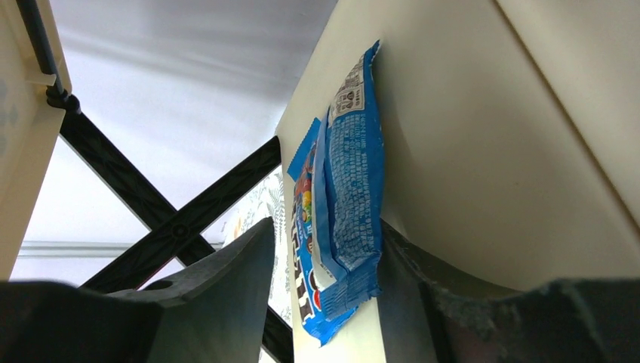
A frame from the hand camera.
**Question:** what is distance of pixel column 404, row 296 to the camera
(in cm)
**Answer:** 8.5

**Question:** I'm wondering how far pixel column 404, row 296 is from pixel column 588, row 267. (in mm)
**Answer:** 46

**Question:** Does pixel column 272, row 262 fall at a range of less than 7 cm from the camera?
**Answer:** Nope.

